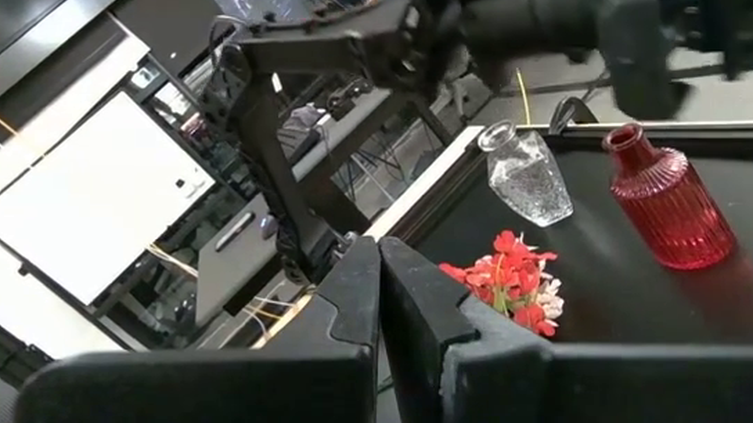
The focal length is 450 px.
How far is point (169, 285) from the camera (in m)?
3.451
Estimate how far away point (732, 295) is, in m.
0.337
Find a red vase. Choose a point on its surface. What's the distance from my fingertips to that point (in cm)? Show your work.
Where the fingertips would meet: pixel (385, 255), depth ≈ 10.9 cm
Red vase: pixel (663, 206), depth ≈ 34.4 cm
Ahead = object depth − fingertip depth = 34.4 − 10.9 = 23.5 cm
Right of the fingertips ≈ 23.7 cm
Down from the fingertips ≈ 0.3 cm
Total distance = √(ahead² + right² + down²) = √(23.5² + 23.7² + 0.3²) = 33.4 cm
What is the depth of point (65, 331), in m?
3.082
